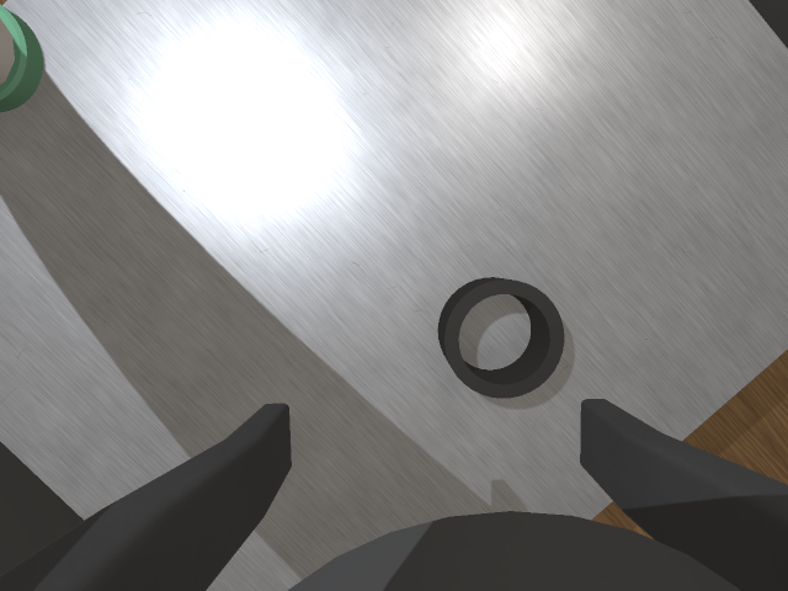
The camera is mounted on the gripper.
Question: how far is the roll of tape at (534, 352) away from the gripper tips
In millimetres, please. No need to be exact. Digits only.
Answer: 263

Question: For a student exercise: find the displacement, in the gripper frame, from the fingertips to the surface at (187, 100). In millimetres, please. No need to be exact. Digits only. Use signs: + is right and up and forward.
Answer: -202, 201, 252

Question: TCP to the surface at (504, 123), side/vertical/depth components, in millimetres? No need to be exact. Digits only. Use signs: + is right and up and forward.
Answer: 82, 182, 261

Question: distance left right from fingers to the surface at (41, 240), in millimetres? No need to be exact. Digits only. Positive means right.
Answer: -339

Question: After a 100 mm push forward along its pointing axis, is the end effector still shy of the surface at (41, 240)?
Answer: Yes

